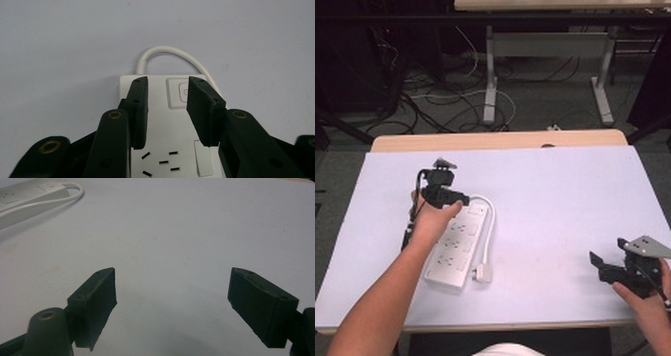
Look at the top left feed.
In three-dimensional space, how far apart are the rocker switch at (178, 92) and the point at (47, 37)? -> 14.2 cm
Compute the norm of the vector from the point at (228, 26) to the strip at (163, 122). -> 16.0 cm
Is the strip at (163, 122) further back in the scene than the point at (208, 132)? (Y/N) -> Y
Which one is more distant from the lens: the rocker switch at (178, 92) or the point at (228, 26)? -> the point at (228, 26)
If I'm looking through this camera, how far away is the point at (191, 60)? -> 18.2 cm
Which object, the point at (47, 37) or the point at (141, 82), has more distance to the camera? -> the point at (47, 37)
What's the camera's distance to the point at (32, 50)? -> 15.6 cm
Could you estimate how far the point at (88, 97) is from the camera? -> 15.6 cm
